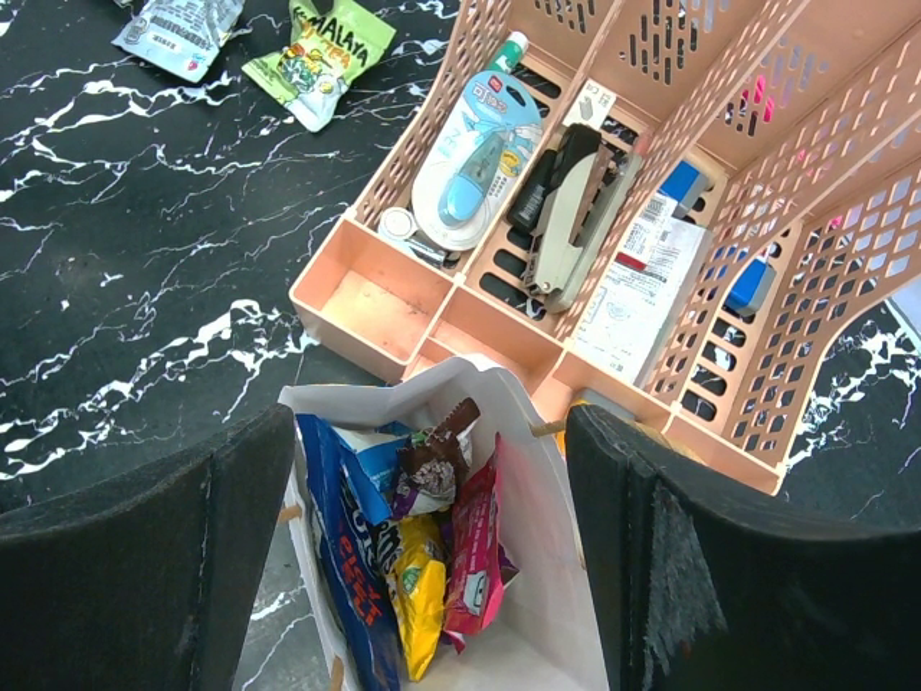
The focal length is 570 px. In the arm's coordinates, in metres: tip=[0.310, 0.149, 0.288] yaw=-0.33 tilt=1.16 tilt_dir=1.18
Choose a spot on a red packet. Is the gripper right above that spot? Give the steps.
Red packet: pixel (474, 553)
Going straight down, the gripper lands at: (399, 460)
Error right in the image ≈ 0.038 m
Error up in the image ≈ -0.045 m
Image right, in the arm's axes = (cos(yaw), sin(yaw)) = (cos(-0.33), sin(-0.33)) = (0.946, -0.324)
Image up, in the arm's axes = (-sin(yaw), cos(yaw)) = (0.324, 0.946)
Move = error right * image right + error up * image up = 0.038 * (0.946, -0.324) + (-0.045) * (0.324, 0.946) = (0.021, -0.055) m
New position = tip + move = (0.310, 0.149) + (0.021, -0.055) = (0.331, 0.094) m
Distance to move = sqrt(0.021^2 + (-0.055)^2) = 0.059 m
Lined up (within 0.02 m)? 0.059 >= 0.02, so no
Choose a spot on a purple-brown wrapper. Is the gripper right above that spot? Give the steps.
Purple-brown wrapper: pixel (429, 467)
Going straight down, the gripper lands at: (399, 460)
Error right in the image ≈ 0.015 m
Error up in the image ≈ -0.003 m
Image right, in the arm's axes = (cos(yaw), sin(yaw)) = (cos(-0.33), sin(-0.33)) = (0.946, -0.324)
Image up, in the arm's axes = (-sin(yaw), cos(yaw)) = (0.324, 0.946)
Move = error right * image right + error up * image up = 0.015 * (0.946, -0.324) + (-0.003) * (0.324, 0.946) = (0.013, -0.008) m
New position = tip + move = (0.310, 0.149) + (0.013, -0.008) = (0.323, 0.141) m
Distance to move = sqrt(0.013^2 + (-0.008)^2) = 0.015 m
Lined up (within 0.02 m)? 0.015 < 0.02, so yes
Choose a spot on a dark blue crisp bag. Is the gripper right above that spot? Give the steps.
Dark blue crisp bag: pixel (334, 553)
Going straight down, the gripper lands at: (399, 460)
Error right in the image ≈ -0.027 m
Error up in the image ≈ -0.041 m
Image right, in the arm's axes = (cos(yaw), sin(yaw)) = (cos(-0.33), sin(-0.33)) = (0.946, -0.324)
Image up, in the arm's axes = (-sin(yaw), cos(yaw)) = (0.324, 0.946)
Move = error right * image right + error up * image up = -0.027 * (0.946, -0.324) + (-0.041) * (0.324, 0.946) = (-0.039, -0.030) m
New position = tip + move = (0.310, 0.149) + (-0.039, -0.030) = (0.271, 0.119) m
Distance to move = sqrt((-0.039)^2 + (-0.030)^2) = 0.049 m
Lined up (within 0.02 m)? 0.049 >= 0.02, so no
